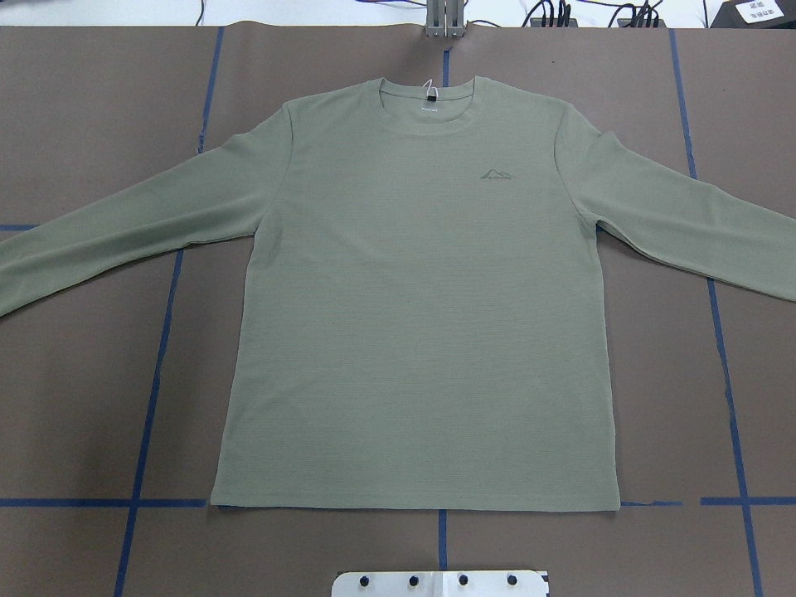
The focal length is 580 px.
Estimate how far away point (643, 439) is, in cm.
79.2
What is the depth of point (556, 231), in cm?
89.7
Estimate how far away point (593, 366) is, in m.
0.82
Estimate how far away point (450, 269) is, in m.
0.87
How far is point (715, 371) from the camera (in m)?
0.82
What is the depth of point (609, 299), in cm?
85.9
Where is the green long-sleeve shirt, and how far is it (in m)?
(420, 321), 0.846 m
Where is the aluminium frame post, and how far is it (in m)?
(444, 19), 0.986 m
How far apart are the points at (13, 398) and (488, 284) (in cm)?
67.9
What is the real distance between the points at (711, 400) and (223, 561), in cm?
68.2
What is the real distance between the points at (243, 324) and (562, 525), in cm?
52.1
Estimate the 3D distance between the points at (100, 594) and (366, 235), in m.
0.58
